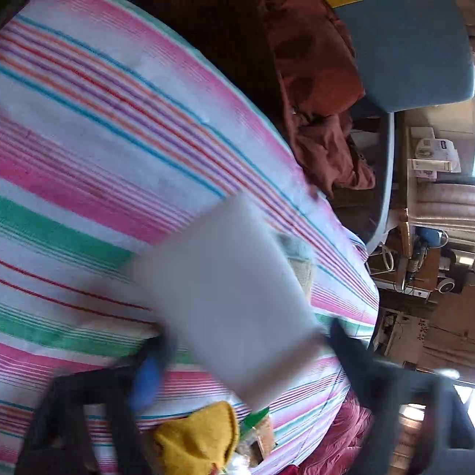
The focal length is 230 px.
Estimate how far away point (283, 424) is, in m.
0.257
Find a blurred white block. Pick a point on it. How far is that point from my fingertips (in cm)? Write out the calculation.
Where the fingertips would meet: pixel (252, 314), depth ≈ 13.1 cm
Blurred white block: pixel (230, 292), depth ≈ 8.7 cm
Ahead = object depth - fingertip depth = 8.7 - 13.1 = -4.4 cm
Right of the fingertips ≈ -0.9 cm
Down from the fingertips ≈ -2.0 cm
Straight-line distance = √(ahead² + right² + down²) = √((-4.4)² + (-0.9)² + (-2.0)²) = 4.9 cm
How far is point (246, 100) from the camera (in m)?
0.131
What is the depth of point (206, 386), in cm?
14.3
